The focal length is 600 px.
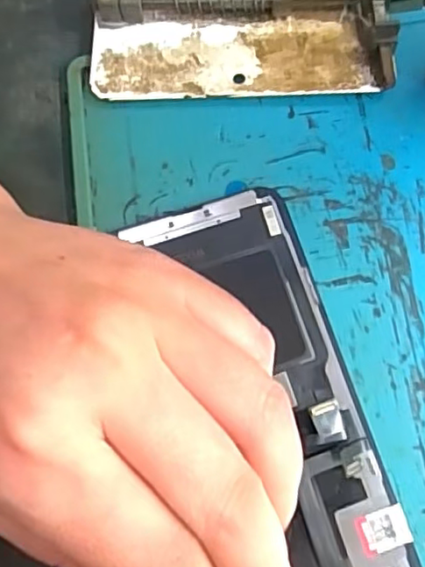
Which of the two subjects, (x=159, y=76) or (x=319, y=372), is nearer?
(x=319, y=372)

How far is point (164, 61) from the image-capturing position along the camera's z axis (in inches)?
8.80

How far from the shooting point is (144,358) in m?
0.150

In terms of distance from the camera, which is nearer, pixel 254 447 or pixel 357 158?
pixel 254 447

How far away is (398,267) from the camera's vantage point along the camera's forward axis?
0.208 meters

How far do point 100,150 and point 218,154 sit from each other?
0.145 feet

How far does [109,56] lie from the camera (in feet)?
0.740

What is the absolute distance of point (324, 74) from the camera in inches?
8.55

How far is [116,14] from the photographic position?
0.737 ft

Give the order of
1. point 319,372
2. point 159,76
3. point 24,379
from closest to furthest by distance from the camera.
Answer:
point 24,379
point 319,372
point 159,76

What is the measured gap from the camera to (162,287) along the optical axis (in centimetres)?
16.9

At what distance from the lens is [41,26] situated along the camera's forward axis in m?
0.236

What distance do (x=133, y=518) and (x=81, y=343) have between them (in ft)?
0.132

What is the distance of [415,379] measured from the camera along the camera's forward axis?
200 millimetres

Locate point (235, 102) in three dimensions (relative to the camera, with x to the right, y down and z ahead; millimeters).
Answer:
(9, -69, 221)

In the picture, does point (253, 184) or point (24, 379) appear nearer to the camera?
point (24, 379)

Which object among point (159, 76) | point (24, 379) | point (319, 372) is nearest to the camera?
point (24, 379)

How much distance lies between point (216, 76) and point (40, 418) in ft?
0.459

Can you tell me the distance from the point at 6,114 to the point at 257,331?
133 millimetres

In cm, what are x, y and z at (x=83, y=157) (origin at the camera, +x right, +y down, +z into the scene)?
(-4.8, -4.8, 22.4)

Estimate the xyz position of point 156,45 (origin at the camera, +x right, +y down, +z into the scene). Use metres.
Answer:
(-0.022, -0.093, 0.225)

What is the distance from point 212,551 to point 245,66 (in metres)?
0.160

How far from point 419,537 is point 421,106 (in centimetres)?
14.8
